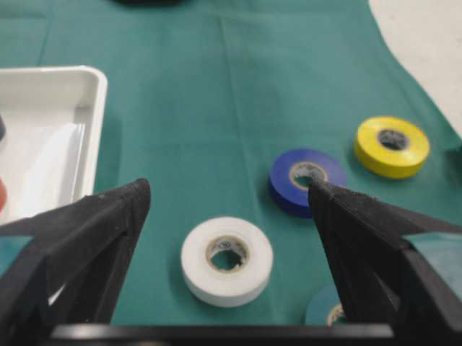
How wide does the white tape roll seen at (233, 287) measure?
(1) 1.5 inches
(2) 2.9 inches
(2) 2.9 inches
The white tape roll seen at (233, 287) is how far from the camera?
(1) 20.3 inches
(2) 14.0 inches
(2) 14.0 inches
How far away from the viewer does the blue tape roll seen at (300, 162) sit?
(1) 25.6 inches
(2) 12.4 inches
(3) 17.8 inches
(3) 17.8 inches
